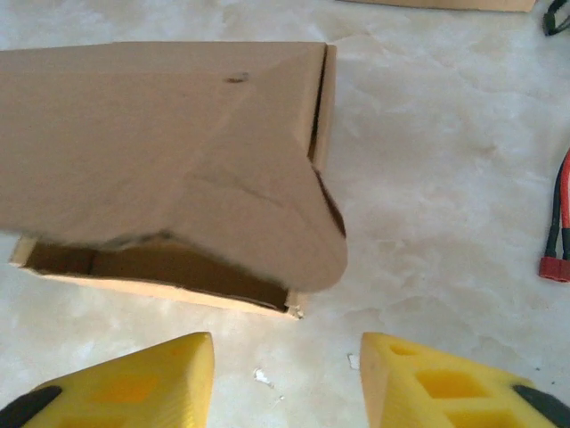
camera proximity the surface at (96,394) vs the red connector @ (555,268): The surface at (96,394)
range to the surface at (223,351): 19.7 centimeters
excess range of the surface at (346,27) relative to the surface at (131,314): 6.3 centimeters
